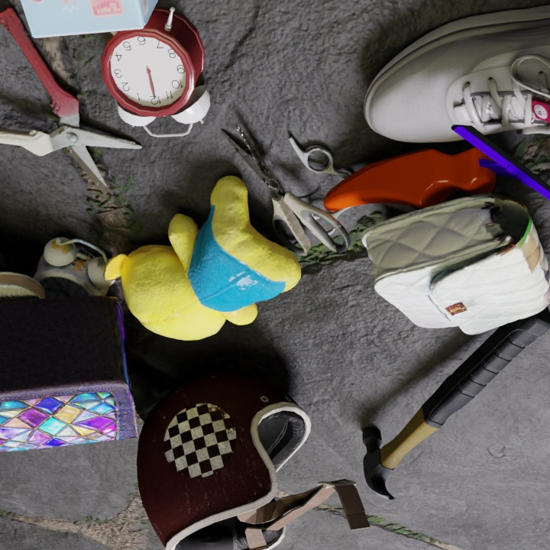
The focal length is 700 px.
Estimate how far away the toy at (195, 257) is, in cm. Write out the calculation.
Edge pixels: (106, 279), (241, 179)
True span across the view ≈ 18.0 cm
Span in pixels = √((241 − 106)² + (279 − 179)²) = 168 px
Depth = focal length × true span ÷ span in pixels = 700 × 18.0 ÷ 168 = 75.0 cm
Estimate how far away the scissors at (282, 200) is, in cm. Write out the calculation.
Edge pixels: (221, 129), (344, 252)
True span across the view ≈ 17.0 cm
Span in pixels = √((344 − 221)² + (252 − 129)²) = 174 px
Depth = focal length × true span ÷ span in pixels = 700 × 17.0 ÷ 174 = 68.4 cm
